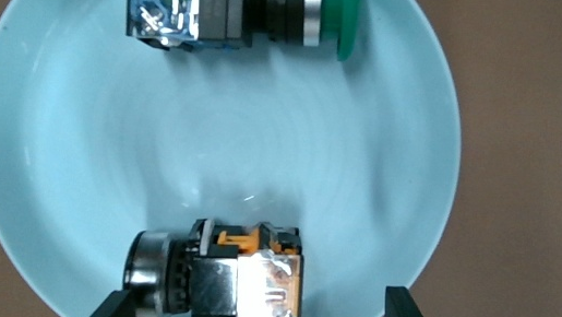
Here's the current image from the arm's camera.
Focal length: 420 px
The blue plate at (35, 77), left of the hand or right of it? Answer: left
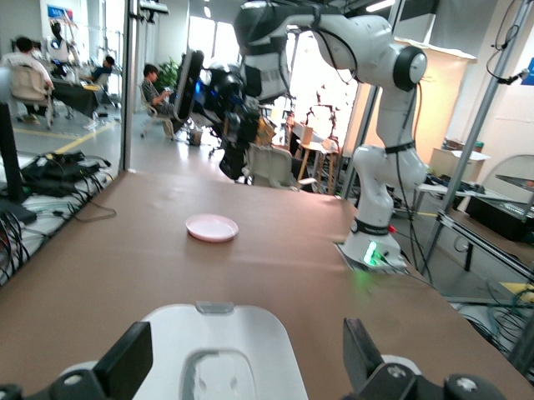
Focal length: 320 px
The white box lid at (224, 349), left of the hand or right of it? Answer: left
